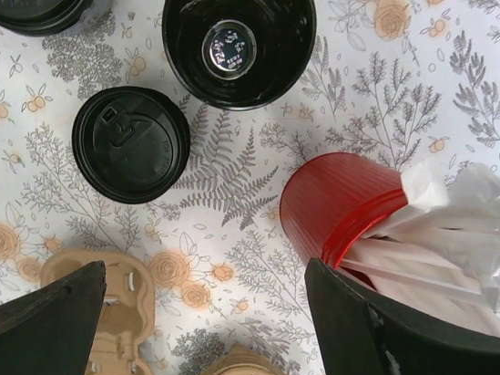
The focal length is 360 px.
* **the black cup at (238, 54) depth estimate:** 0.29 metres.
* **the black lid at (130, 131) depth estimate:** 0.29 metres.
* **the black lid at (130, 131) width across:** 0.10 metres.
